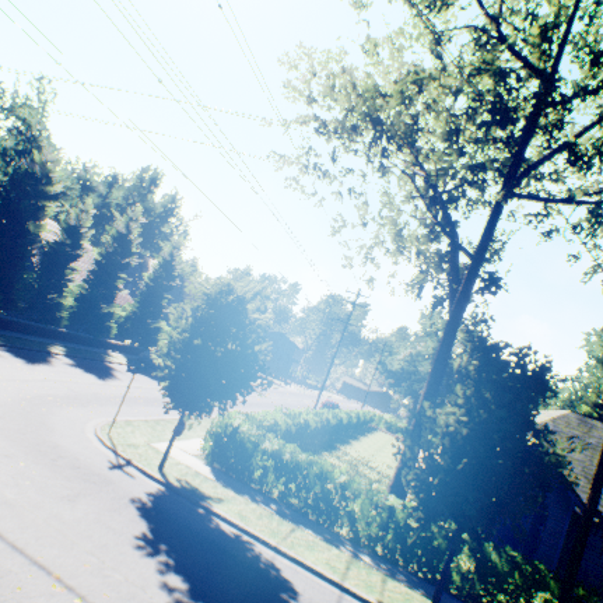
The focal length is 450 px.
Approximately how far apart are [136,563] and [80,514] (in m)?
1.78

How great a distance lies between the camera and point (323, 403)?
5616cm

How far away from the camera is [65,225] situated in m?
27.9

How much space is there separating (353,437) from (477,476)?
33.6m

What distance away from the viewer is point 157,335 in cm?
3842

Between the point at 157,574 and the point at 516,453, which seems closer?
the point at 157,574

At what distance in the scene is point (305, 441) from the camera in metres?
28.2

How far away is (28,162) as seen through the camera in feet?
82.9

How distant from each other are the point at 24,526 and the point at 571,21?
60.5ft

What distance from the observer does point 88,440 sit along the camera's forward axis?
43.9 ft

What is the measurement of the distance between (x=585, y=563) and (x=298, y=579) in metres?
17.4

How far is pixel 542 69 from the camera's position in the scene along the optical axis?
48.3 feet

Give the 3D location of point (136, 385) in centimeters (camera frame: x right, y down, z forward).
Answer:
(-934, 472, 2474)

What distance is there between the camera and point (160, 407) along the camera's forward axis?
2176 centimetres

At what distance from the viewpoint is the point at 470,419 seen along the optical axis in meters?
10.6

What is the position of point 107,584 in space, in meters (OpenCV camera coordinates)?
(-3.25, 4.69, 7.34)

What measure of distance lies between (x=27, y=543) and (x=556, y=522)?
21388 millimetres

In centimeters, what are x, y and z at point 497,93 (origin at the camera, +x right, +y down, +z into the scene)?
(714, -766, 1676)

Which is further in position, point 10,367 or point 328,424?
point 328,424

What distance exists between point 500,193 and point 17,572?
54.1ft

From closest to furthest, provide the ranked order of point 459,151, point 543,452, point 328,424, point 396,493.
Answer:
point 543,452
point 396,493
point 459,151
point 328,424

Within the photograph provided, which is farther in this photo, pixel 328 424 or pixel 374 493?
pixel 328 424

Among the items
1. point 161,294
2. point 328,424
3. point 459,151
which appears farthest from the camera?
point 161,294
